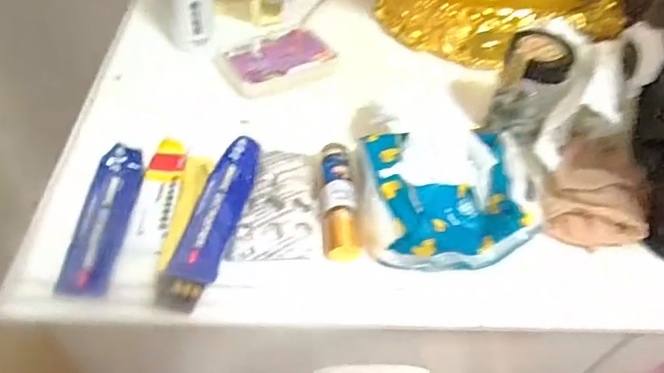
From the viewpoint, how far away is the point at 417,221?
0.296 m

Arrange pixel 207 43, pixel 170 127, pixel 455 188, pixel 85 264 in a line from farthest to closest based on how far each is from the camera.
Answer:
1. pixel 207 43
2. pixel 170 127
3. pixel 455 188
4. pixel 85 264

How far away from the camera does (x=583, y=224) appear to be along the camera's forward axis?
1.094 feet

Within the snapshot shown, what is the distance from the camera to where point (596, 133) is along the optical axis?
0.373m

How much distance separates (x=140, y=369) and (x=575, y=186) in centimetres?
73.9

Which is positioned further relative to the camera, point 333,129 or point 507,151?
point 333,129

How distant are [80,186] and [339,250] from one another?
171 mm

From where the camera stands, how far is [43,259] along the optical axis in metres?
0.300

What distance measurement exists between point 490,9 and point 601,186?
193 mm

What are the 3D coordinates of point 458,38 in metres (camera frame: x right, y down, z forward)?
(0.111, -0.130, 0.459)

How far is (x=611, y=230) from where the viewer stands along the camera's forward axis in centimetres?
33.0

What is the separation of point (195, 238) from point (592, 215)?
0.247 metres

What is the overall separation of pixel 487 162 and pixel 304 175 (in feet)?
0.392

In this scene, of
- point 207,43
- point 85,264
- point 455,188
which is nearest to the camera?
point 85,264

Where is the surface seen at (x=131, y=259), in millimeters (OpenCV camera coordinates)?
(-115, 41, 298)

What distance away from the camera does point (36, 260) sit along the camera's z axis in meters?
0.298

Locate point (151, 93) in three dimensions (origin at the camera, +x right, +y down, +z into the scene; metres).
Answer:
(-0.137, -0.070, 0.397)

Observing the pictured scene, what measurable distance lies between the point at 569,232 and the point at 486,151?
0.249ft

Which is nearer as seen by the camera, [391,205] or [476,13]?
[391,205]

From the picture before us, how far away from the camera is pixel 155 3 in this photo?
47.7cm

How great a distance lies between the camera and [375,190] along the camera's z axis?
0.312 meters

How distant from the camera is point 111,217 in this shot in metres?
0.313

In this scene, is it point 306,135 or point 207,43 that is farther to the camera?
point 207,43
